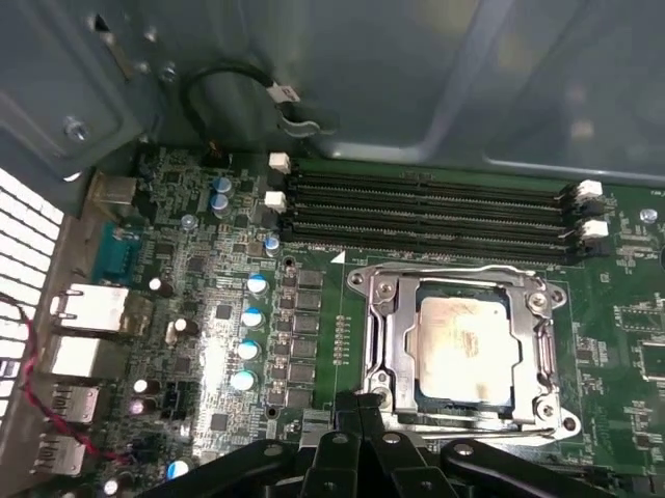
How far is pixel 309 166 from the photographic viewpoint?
20.8cm

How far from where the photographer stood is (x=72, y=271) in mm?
162

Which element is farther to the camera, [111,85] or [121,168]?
[121,168]

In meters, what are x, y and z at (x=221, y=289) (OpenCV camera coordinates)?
(-0.049, 0.017, 0.187)

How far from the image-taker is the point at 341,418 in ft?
0.438

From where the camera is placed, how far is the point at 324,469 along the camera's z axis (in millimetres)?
93

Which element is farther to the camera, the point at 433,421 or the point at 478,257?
the point at 478,257

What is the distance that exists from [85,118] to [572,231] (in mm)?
206

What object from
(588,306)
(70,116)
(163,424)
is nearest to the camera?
(70,116)

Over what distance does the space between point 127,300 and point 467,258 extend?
149 mm

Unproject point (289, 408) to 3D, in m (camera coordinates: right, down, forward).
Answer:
(-0.017, 0.065, 0.173)

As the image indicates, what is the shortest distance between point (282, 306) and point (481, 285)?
0.298 ft

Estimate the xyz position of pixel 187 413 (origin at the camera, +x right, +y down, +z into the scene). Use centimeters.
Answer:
(-5.9, 6.7, 17.0)

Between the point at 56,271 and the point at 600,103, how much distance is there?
0.220m

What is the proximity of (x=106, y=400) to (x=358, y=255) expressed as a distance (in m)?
0.123

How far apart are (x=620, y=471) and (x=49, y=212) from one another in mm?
248

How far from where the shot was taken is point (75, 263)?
0.164 meters

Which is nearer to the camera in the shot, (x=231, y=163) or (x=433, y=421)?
(x=433, y=421)

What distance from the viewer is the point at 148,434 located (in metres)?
0.167

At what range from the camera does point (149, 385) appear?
6.47 inches

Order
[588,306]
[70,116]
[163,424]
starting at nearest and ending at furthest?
[70,116], [163,424], [588,306]

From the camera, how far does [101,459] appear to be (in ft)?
0.520

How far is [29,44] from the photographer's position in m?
0.107
